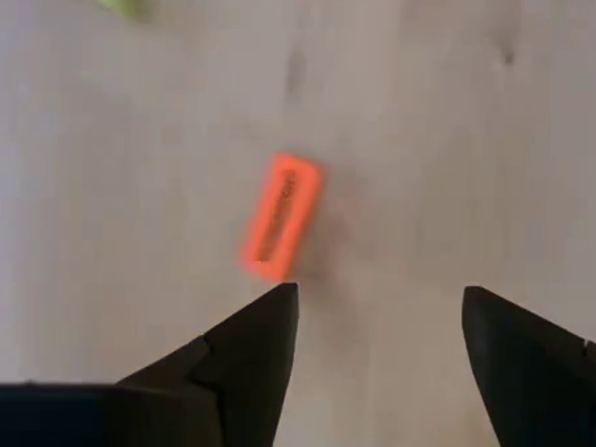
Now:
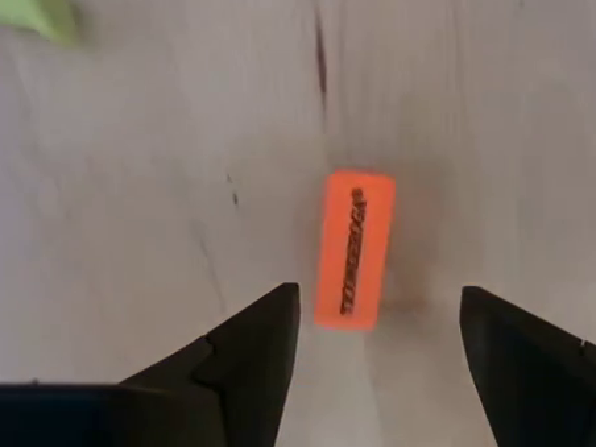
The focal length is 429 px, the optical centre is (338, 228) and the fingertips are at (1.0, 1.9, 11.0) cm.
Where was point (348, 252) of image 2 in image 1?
[273, 215]
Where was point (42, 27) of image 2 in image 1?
[114, 7]
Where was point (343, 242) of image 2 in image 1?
[271, 207]
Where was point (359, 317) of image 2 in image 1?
[273, 266]
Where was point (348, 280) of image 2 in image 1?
[269, 236]
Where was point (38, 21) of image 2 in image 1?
[112, 3]
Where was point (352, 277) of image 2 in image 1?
[273, 235]
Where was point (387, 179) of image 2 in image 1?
[313, 168]
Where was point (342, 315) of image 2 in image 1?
[259, 262]
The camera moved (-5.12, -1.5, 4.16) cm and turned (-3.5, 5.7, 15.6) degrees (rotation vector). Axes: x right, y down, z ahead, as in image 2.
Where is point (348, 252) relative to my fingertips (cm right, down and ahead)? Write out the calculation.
Match in image 1: (273, 215)
Lens distortion: small
Without the rotation = (273, 215) rotated by (3.5, -5.7, -15.6) degrees = (224, 213)
Parallax in x = 224 − 348 = -124 px
Pixels from centre = 224 − 338 = -114 px
Depth = (focal length × move right − pixels from centre × move ahead) / parallax = (429 × (-5.12) − (-114) × 4.16) / (-124) = (-2196.48 − (-474.24)) / (-124) = -1722.24 / (-124) = 13.9 cm
Right of the camera = (x − centre x) × depth / focal length = (348 − 338) × 13.9 / 429 = 0.3 cm
Down from the camera = (y − centre y) × depth / focal length = (252 − 228) × 13.9 / 429 = 0.8 cm
Offset = (right, down, depth) − fingertips = (0.3, 0.8, 13.9) − (1.0, 1.9, 11.0) = (-0.7, -1.1, 2.9) cm
Between the fingers? no
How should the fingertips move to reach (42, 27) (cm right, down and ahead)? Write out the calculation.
Match in image 1: (114, 7)
Lens distortion: small
Without the rotation = (114, 7) rotated by (3.5, -5.7, -15.6) degrees = (-13, 39)
Parallax in x = -13 − 42 = -55 px
Pixels from centre = -13 − 338 = -351 px
Depth = (focal length × move right − pixels from centre × move ahead) / parallax = (429 × (-5.12) − (-351) × 4.16) / (-55) = (-2196.48 − (-1460.16)) / (-55) = -736.32 / (-55) = 13.4 cm
Right of the camera ≈ -9.4 cm
Down from the camera ≈ -6.4 cm
Offset = (right, down, depth) − fingertips = (-9.4, -6.4, 13.4) − (1.0, 1.9, 11.0) = (-10.4, -8.3, 2.4) cm
Between the fingers? no
